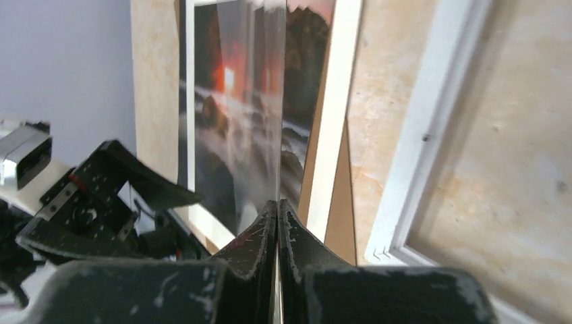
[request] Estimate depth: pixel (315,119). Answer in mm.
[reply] 276 millimetres
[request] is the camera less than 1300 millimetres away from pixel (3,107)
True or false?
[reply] True
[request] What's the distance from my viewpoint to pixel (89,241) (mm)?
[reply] 257 millimetres
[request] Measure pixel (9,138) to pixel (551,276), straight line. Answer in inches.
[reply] 15.6 inches
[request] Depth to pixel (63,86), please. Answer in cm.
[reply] 61.4 centimetres
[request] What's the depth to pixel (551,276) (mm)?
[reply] 167 millimetres
